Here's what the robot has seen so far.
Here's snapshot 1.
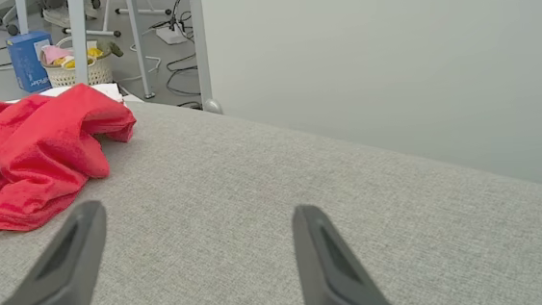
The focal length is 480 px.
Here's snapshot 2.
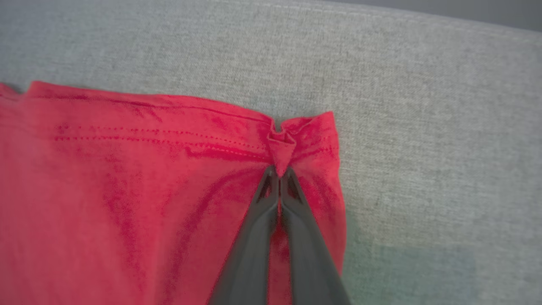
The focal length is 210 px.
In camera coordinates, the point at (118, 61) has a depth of 141 mm.
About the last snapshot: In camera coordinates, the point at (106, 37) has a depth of 143 mm.
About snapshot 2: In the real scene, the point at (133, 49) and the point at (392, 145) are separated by 180 mm, point to point.
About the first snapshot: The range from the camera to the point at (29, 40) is 1516 mm.
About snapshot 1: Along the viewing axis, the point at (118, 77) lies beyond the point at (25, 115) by 1225 mm.
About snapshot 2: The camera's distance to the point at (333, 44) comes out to 123 mm.
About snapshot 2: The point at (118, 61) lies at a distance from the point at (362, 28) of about 163 mm.
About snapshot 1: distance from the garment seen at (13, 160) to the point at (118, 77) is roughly 1345 mm
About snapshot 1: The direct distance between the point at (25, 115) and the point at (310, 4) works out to 390 mm.
